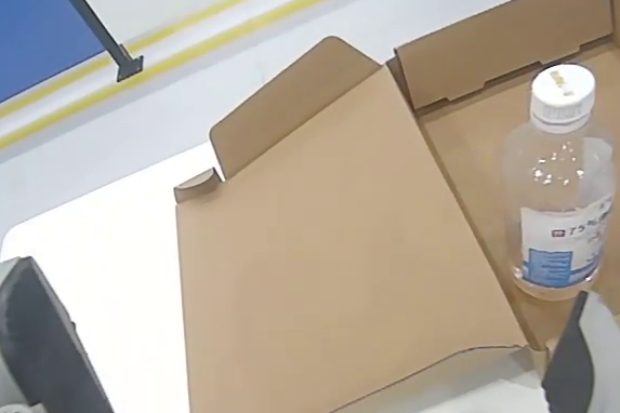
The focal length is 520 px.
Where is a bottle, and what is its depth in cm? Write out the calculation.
Position in the image: (558, 161)
Endpoints: (503, 186), (615, 177)
Apparent size = sqrt((615 - 503)**2 + (186 - 177)**2) = 112 px
Real size ~ 6.0 cm
Distance = focal length * real size / apparent size = 520 * 6.0 / 112 = 27.9 cm
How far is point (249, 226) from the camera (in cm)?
50.3
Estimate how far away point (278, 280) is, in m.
0.450
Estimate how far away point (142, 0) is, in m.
2.275
